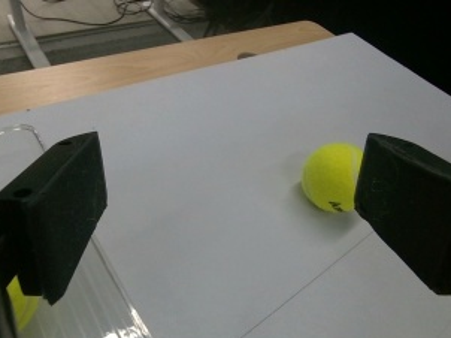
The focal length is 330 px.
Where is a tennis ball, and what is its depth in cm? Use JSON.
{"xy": [332, 163], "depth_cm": 28.6}
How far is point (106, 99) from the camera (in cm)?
37.3
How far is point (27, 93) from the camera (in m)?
0.387
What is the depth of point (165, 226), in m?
0.278
